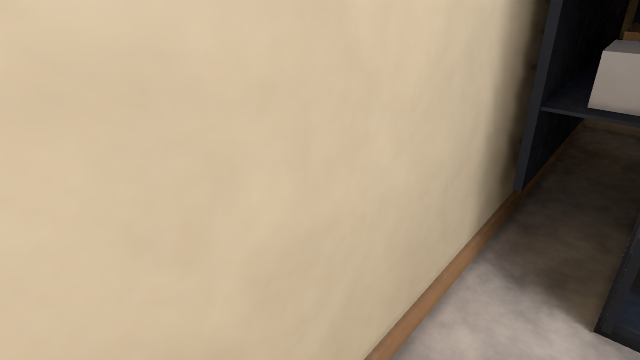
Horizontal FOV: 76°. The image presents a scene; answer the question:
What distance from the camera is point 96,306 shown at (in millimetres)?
599

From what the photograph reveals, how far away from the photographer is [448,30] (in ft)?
3.784

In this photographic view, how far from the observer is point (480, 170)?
1.728 meters

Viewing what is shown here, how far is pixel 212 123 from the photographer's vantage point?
2.152 ft

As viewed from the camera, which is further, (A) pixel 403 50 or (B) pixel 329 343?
(B) pixel 329 343

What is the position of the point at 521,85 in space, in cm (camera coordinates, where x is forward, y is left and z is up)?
(180.4, -88.1, 41.3)

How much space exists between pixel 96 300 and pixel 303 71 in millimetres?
510

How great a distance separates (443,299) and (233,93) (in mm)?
1412

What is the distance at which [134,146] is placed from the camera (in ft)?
1.873

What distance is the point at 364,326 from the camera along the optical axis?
1.320 meters

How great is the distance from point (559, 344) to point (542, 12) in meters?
1.322

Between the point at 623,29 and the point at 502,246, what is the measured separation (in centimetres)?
193.6

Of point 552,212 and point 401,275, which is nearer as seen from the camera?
point 401,275

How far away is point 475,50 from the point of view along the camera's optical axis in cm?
133.0

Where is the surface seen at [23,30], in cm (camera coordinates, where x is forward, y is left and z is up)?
(44.1, 31.7, 16.0)

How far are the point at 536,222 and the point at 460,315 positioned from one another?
82.4cm

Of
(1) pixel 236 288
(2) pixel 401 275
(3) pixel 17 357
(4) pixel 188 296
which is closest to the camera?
(3) pixel 17 357

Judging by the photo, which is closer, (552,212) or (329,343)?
(329,343)

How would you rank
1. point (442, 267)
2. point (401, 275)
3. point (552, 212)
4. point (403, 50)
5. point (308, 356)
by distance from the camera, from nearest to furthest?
point (403, 50)
point (308, 356)
point (401, 275)
point (442, 267)
point (552, 212)

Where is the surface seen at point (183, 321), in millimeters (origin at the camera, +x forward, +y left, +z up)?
(734, 243, -252)

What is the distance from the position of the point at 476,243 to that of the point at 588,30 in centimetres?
112.5

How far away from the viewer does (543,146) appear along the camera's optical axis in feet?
6.368

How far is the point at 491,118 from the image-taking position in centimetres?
163.9
